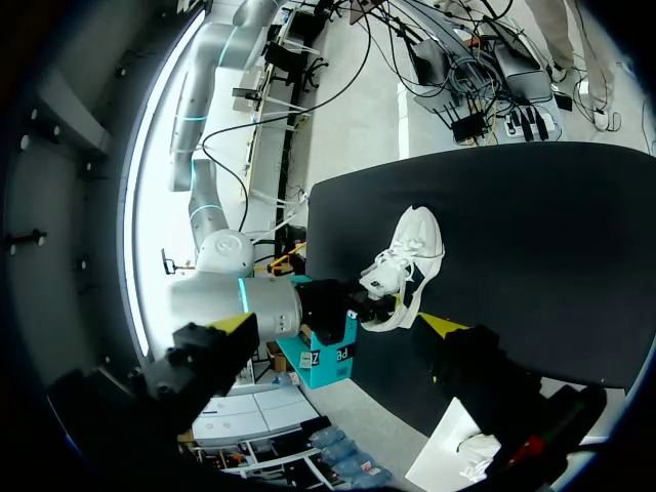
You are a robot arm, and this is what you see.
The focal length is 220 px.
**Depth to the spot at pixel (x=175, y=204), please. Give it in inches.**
99.2 inches

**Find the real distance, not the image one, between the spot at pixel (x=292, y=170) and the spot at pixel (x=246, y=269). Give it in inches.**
126.4 inches

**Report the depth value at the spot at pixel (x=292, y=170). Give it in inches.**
128.6 inches

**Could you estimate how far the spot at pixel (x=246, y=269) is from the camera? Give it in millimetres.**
315 millimetres

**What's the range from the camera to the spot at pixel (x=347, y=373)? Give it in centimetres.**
63.6 centimetres

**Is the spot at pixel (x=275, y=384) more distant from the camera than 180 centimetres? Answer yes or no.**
Yes

